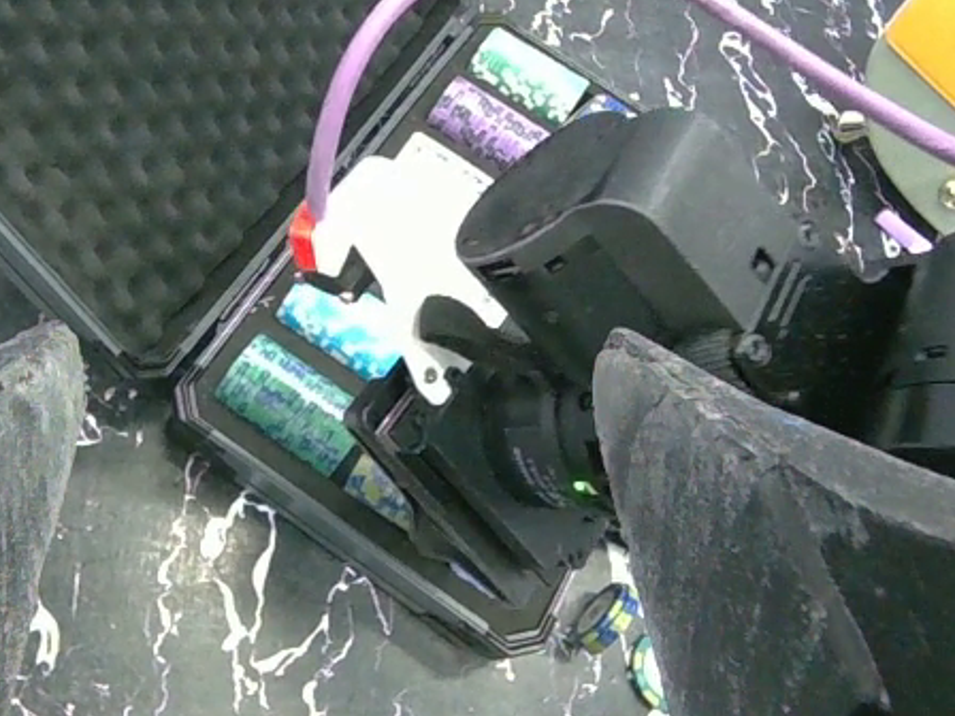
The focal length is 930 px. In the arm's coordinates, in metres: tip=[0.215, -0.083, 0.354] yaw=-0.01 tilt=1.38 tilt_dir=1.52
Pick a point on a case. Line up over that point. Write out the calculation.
Case: at (86, 54)
Where the gripper would land: (188, 609)
Offset right in the picture: about -0.075 m
Offset up in the picture: about 0.228 m
Picture right, in the arm's axes = (cos(yaw), sin(yaw)) = (cos(-0.01), sin(-0.01)) = (1.000, -0.010)
Picture up, in the arm's axes = (-sin(yaw), cos(yaw)) = (0.010, 1.000)
Move = offset right * picture right + offset up * picture up = -0.075 * (1.000, -0.010) + 0.228 * (0.010, 1.000) = (-0.073, 0.229) m
New position = tip + move = (0.215, -0.083) + (-0.073, 0.229) = (0.142, 0.146) m
Distance to move = sqrt((-0.073)^2 + 0.229^2) = 0.240 m
Lined up to begin with (within 0.02 m)? 0.240 >= 0.02, so no
